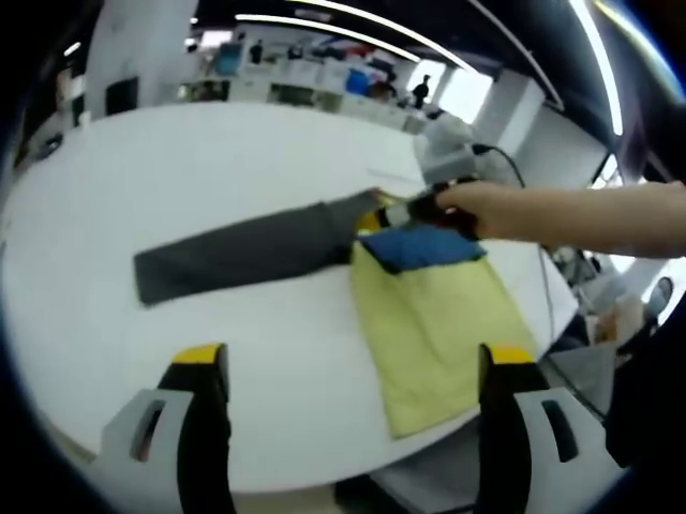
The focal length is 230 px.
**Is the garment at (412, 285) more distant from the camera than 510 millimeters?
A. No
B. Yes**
A. No

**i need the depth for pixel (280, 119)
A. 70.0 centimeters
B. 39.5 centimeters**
A. 70.0 centimeters

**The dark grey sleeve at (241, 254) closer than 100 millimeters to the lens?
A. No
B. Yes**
A. No

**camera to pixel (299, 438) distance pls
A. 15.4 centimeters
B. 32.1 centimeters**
A. 15.4 centimeters

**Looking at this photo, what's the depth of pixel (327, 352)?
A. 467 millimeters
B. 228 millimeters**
B. 228 millimeters

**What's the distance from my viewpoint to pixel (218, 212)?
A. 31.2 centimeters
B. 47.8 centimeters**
A. 31.2 centimeters

